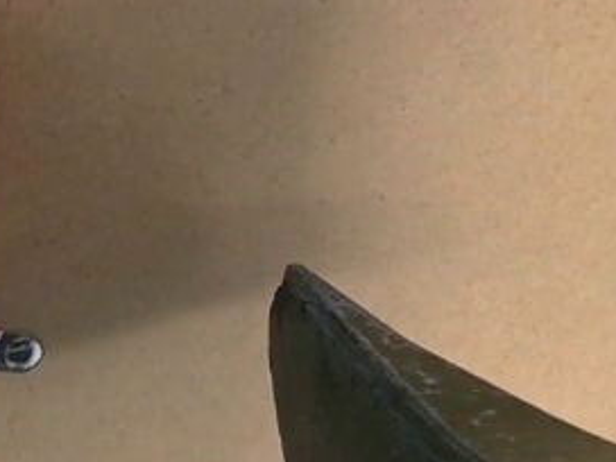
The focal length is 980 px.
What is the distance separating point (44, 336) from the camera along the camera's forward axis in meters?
0.156

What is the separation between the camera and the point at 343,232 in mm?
175

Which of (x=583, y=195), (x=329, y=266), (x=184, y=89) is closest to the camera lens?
(x=184, y=89)

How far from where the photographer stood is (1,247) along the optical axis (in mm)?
145

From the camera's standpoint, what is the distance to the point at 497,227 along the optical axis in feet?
0.632

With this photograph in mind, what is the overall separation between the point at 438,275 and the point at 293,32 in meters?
0.062

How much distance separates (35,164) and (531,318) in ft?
0.367

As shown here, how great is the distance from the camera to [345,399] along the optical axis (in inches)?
4.28

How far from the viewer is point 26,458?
0.168m

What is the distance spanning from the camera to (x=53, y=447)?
6.65 inches

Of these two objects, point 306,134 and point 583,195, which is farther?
point 583,195

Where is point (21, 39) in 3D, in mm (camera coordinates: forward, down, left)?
(130, -27, 40)

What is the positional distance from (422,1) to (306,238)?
4.4cm

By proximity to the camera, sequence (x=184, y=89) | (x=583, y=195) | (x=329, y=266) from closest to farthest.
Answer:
1. (x=184, y=89)
2. (x=329, y=266)
3. (x=583, y=195)

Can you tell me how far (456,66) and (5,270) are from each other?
0.266ft

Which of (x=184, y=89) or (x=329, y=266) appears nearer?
(x=184, y=89)

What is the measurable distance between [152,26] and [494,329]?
0.334ft

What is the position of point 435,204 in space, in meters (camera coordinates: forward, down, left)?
(0.183, -0.005, -0.021)

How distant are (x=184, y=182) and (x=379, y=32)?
39 mm

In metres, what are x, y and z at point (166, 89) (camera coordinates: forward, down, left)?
(0.145, -0.021, 0.021)

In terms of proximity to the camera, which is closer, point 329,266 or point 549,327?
point 329,266

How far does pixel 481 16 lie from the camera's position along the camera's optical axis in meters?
0.166

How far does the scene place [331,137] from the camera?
164 mm
